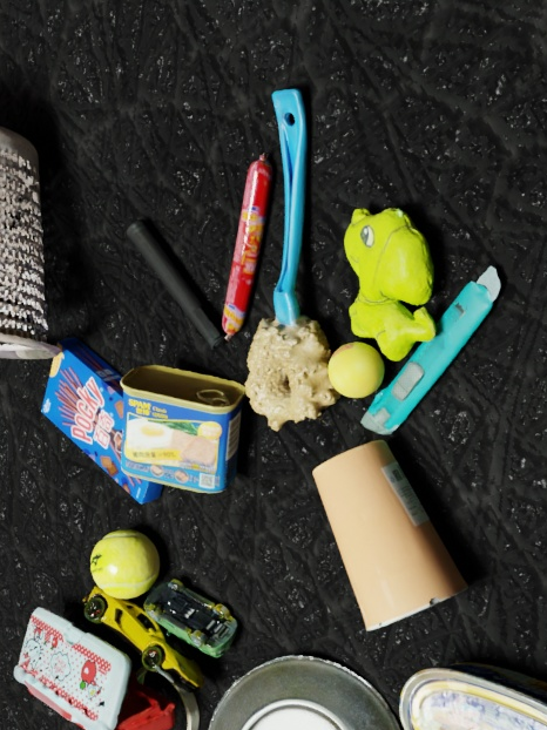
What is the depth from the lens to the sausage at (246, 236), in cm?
83.9
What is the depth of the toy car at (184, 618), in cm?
98.2
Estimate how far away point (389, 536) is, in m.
0.740
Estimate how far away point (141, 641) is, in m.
1.002
